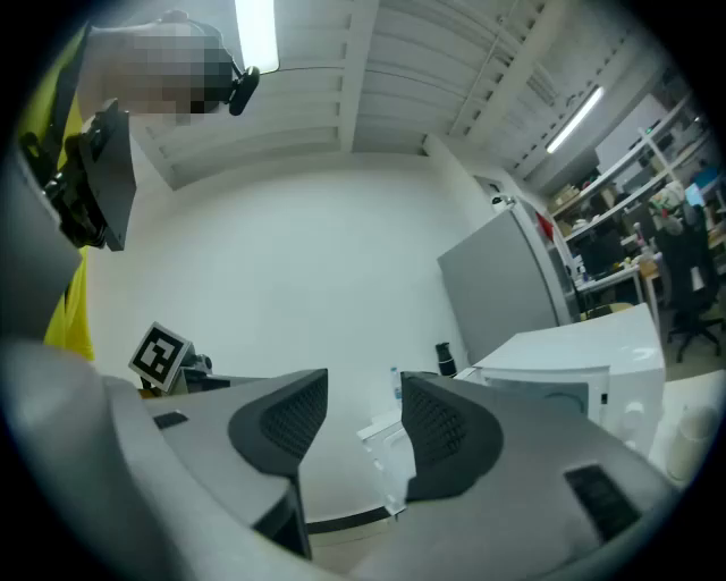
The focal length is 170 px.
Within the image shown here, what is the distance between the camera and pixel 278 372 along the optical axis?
0.750 m

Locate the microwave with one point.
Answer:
(573, 375)

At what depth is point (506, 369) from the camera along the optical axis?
1.048 feet

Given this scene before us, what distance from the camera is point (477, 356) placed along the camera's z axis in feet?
2.578
